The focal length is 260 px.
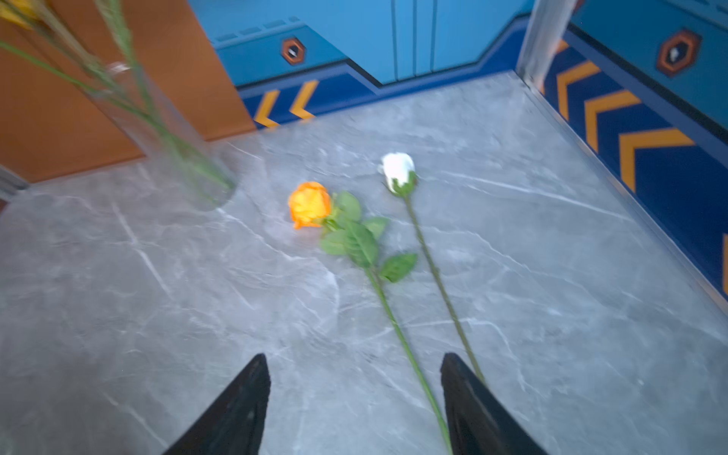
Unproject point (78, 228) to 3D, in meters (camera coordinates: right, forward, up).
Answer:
(-0.522, 0.481, -0.015)

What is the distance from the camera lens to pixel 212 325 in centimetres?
33.0

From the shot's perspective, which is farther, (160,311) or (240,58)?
(240,58)

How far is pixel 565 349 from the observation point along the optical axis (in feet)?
0.824

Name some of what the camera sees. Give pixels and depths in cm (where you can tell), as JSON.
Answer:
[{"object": "clear glass vase", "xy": [169, 134]}, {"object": "white rosebud", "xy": [399, 170], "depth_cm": 35.7}]

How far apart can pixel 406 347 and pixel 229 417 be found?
237 millimetres

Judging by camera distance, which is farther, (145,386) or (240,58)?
(240,58)

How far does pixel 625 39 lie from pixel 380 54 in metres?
0.358

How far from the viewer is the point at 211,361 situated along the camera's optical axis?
306 mm

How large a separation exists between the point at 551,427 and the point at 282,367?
263 mm

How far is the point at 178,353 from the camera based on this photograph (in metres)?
0.318

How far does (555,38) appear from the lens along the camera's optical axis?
0.457 m

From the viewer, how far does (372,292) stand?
1.036ft

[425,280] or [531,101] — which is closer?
[425,280]

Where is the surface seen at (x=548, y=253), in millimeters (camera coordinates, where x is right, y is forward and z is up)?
(230, 304, -37)

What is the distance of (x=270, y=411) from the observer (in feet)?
0.877

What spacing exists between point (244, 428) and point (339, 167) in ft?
1.294

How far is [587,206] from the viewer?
0.326 m
